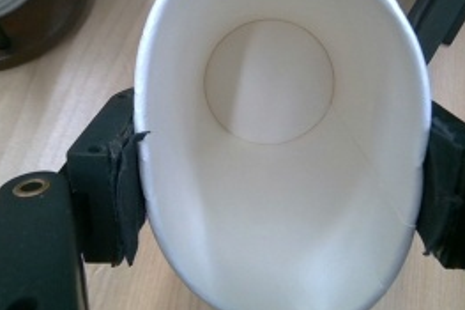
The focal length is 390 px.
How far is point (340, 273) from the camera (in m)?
0.085
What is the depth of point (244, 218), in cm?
10.0
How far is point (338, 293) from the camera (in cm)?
8.3
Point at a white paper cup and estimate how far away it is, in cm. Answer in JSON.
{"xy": [283, 103], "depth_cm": 14.2}
